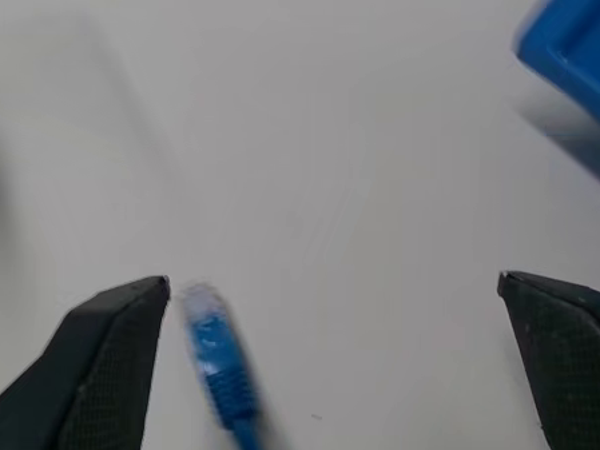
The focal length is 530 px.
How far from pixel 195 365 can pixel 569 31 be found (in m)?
0.155

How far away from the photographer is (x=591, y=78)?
0.165m

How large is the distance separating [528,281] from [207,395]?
0.309 ft

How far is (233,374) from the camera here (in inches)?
5.53

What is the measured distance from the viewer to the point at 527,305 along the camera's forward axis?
0.309 ft

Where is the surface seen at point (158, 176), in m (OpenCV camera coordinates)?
(-0.054, -0.018, 0.199)

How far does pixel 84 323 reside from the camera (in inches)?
2.89

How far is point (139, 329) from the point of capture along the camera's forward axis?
8.4 centimetres

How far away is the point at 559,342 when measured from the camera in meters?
0.083

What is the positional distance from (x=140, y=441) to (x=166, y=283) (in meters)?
0.032

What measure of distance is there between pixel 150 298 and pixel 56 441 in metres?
0.037

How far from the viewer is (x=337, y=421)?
0.463 ft

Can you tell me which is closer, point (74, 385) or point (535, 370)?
point (74, 385)

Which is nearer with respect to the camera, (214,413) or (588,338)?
(588,338)

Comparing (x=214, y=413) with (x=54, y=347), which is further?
(x=214, y=413)

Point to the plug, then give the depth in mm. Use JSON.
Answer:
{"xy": [213, 343], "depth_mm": 147}

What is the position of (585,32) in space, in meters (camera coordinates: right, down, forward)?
(0.090, -0.061, 0.169)

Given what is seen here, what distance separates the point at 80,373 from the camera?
0.064 metres
